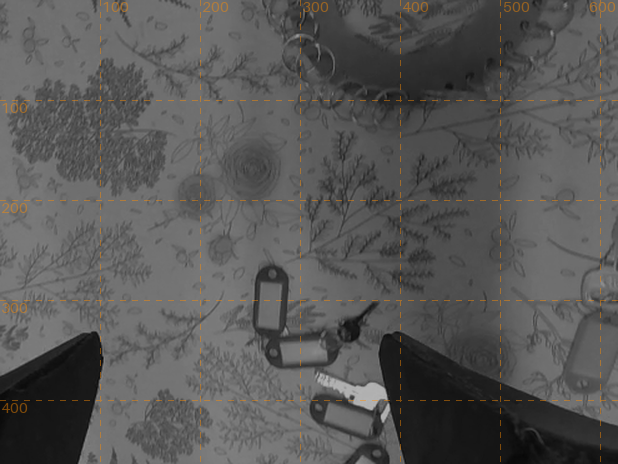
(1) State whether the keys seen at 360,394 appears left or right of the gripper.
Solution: right
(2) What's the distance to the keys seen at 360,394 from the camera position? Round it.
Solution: about 32 centimeters
